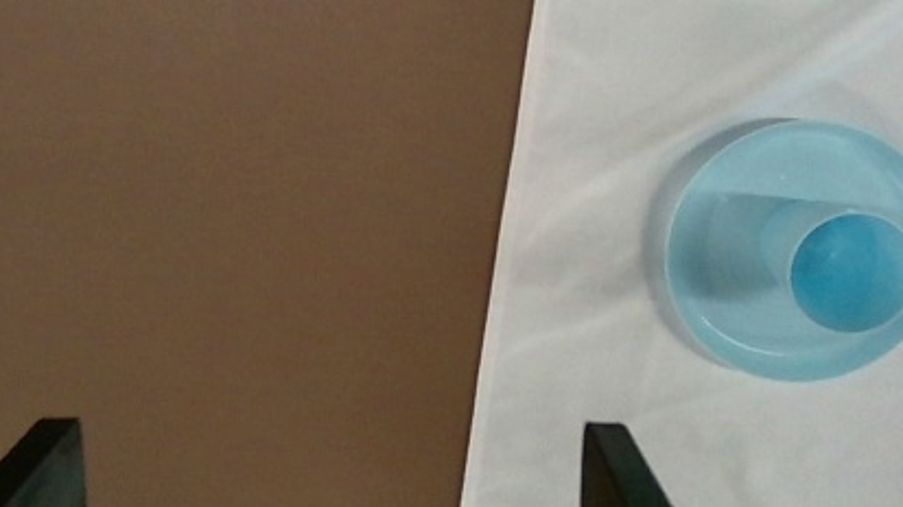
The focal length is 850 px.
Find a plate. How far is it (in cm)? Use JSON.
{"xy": [729, 276], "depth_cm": 59.4}
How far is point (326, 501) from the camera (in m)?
0.653
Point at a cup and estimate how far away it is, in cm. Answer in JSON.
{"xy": [853, 276], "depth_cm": 53.4}
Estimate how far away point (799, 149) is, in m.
0.578
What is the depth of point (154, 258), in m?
0.637
